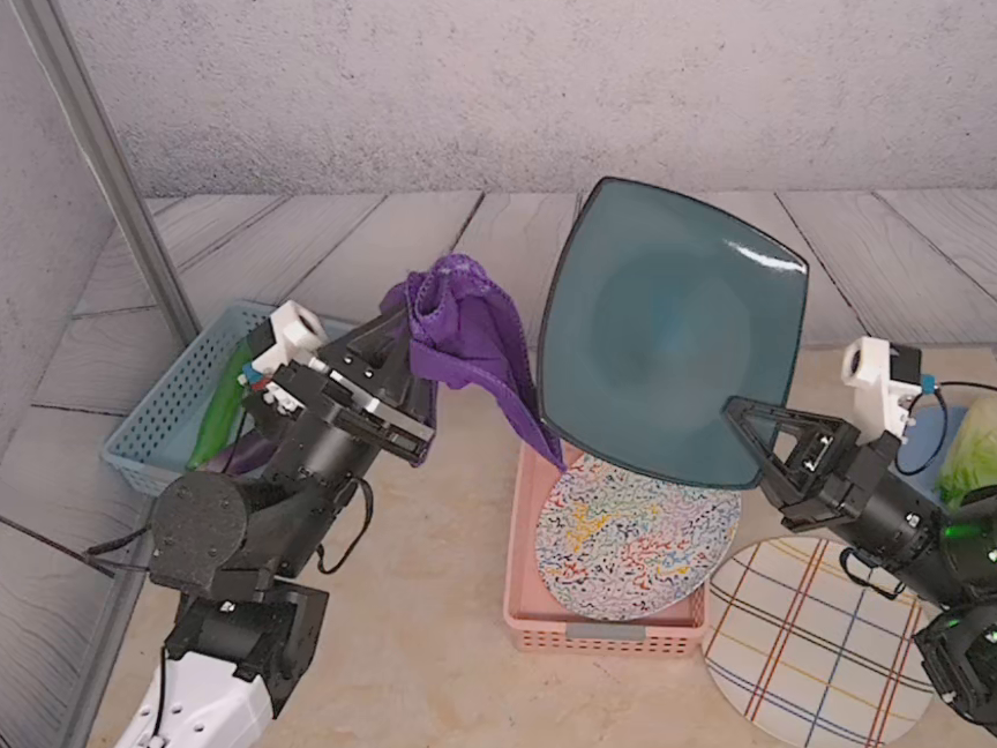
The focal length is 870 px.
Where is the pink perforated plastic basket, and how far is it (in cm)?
(536, 623), 88.9 cm
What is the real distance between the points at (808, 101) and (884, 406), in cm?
53.3
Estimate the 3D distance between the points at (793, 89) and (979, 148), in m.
0.24
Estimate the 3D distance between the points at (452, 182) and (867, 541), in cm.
70.6
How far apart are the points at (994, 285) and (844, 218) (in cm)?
25.7
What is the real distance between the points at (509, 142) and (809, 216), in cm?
39.1
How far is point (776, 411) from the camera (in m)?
0.60
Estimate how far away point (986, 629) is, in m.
0.54
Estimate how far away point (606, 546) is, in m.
0.99
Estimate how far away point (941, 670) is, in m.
0.57
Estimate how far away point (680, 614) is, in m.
0.90
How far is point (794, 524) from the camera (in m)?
0.63
